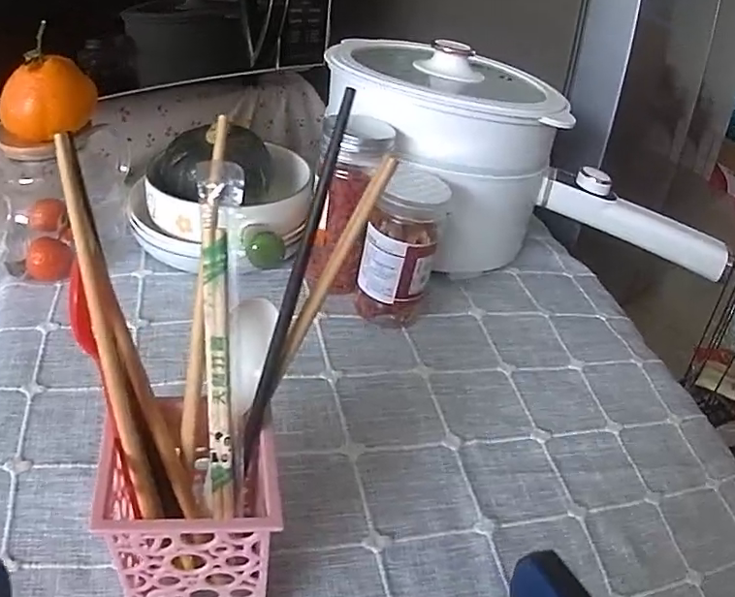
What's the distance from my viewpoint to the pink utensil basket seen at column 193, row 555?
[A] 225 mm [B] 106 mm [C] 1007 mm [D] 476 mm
[A]
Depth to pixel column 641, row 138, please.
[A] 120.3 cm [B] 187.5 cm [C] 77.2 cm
[C]
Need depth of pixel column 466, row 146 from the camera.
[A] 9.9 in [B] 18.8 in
[B]
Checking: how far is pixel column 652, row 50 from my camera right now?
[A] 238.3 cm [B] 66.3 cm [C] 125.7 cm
[B]
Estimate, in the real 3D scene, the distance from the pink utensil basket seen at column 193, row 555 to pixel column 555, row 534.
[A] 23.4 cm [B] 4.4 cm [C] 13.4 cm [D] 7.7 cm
[A]
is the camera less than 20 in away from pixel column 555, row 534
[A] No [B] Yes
[B]
